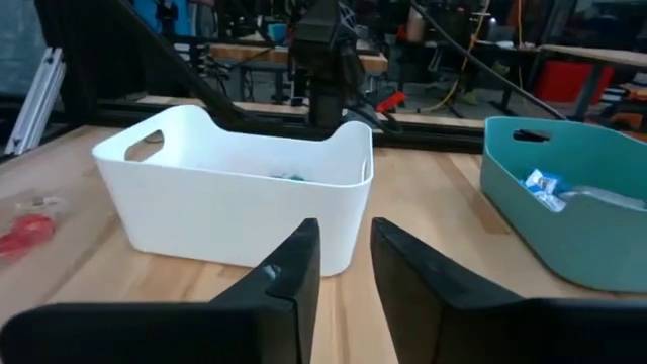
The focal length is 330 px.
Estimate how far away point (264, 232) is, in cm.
22.4
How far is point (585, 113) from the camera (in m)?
2.767
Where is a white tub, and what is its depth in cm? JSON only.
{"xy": [235, 187], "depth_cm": 20.7}
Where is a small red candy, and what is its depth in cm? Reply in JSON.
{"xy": [29, 232], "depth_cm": 25.9}
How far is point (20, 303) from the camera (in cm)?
20.6
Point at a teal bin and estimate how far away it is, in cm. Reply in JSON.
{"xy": [566, 203], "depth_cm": 23.5}
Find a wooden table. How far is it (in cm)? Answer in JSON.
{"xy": [425, 203], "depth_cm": 35.9}
